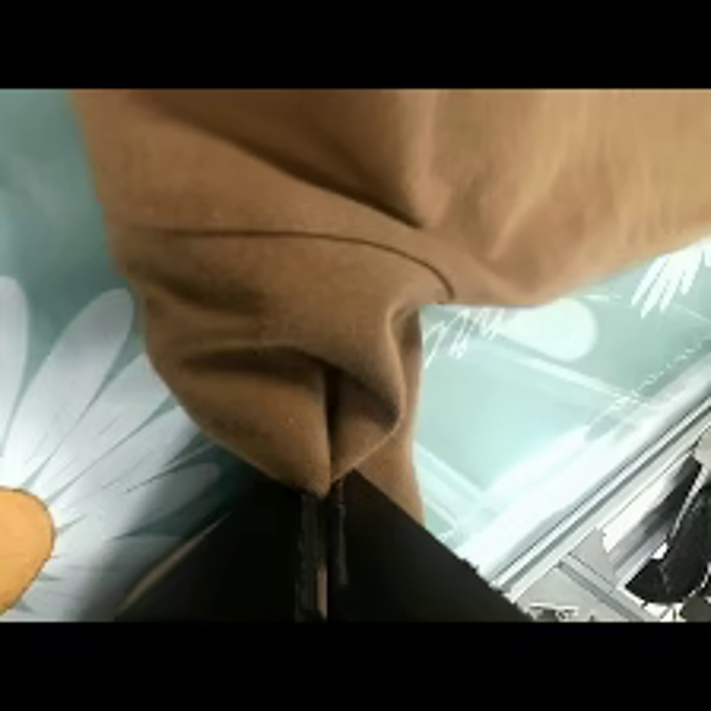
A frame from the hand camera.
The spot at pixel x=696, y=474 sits 567 mm from the camera.
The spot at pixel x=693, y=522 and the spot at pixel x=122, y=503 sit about 520 mm from each other.
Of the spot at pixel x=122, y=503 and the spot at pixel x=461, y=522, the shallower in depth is the spot at pixel x=122, y=503.
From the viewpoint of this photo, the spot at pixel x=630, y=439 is 428 mm away.
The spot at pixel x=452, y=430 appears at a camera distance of 265 mm.
